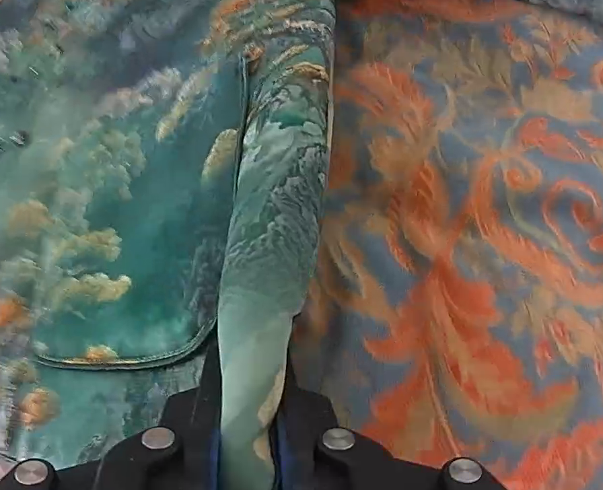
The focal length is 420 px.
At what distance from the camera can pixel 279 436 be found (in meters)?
0.079

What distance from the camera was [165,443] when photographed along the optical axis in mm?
70

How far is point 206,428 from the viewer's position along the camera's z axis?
7.8 centimetres

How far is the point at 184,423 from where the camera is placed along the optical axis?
0.079m

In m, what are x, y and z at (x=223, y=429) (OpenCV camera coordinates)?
(-0.015, 0.038, 0.079)

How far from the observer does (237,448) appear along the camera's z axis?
0.077 m

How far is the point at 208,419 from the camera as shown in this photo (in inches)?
3.16

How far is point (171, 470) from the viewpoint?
0.067m

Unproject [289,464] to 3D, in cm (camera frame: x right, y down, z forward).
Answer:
(-0.1, 4.1, 7.1)

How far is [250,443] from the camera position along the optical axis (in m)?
0.078

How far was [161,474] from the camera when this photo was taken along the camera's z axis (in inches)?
2.58
